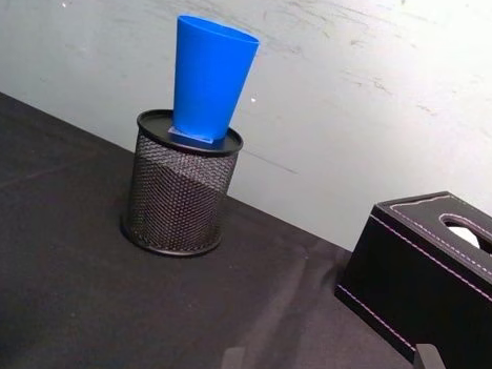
For a two-finger grasp, how wide is the blue cup? Report lengths in inches.
2.0 inches
Need the blue cup's length. Report lengths in inches.
3.7 inches
